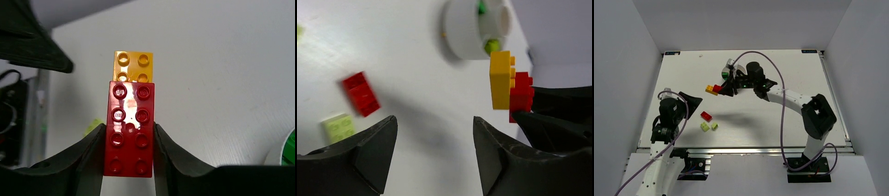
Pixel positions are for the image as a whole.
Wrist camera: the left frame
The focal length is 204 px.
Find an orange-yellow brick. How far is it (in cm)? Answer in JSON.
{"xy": [133, 67], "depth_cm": 16.2}
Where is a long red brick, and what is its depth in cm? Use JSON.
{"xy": [129, 129], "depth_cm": 14.0}
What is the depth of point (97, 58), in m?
0.472
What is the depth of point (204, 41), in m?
0.417
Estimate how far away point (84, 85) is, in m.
0.445
